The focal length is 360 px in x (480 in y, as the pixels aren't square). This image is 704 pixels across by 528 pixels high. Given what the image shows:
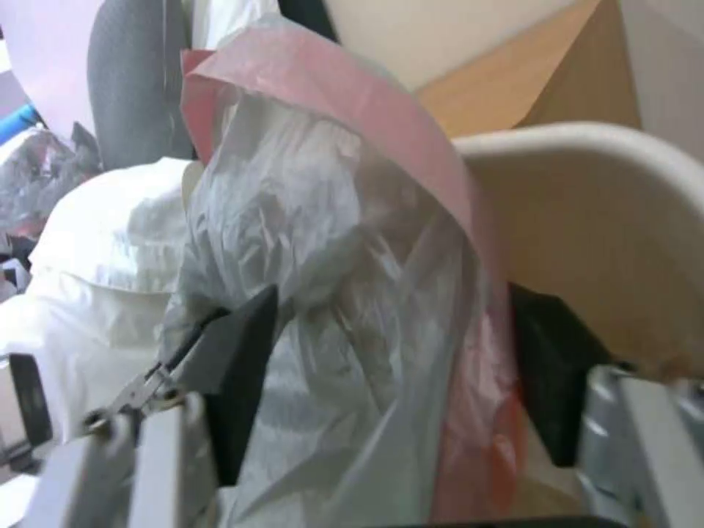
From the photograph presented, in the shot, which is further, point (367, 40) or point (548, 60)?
point (367, 40)

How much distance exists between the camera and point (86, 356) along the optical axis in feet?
1.411

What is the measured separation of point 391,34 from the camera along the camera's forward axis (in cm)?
68.9

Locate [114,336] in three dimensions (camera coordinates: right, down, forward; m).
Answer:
(-0.302, 0.066, 0.448)

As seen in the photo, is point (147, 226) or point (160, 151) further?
point (160, 151)

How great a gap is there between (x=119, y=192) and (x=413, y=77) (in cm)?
53.3

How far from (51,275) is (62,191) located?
229 millimetres

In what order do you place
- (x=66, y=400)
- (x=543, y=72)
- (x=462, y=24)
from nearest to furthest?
(x=543, y=72), (x=66, y=400), (x=462, y=24)

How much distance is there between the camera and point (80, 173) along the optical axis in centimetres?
62.3

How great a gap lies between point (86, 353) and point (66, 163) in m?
0.354

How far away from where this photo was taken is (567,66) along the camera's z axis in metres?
0.343

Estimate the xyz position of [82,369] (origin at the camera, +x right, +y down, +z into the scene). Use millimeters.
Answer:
(-326, 93, 425)

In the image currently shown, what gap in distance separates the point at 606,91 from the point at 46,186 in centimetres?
87.2

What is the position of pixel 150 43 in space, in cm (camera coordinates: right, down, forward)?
(-36.7, -30.4, 64.0)

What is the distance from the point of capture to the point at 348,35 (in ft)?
2.469

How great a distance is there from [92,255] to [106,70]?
15.58 inches

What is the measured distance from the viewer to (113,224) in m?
0.396

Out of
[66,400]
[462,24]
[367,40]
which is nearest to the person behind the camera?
[66,400]

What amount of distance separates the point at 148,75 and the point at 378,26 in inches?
17.23

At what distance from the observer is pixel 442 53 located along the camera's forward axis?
64.2 cm

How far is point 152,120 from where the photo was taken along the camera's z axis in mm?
658

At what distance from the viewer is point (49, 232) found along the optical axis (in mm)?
500

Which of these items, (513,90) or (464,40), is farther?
(464,40)
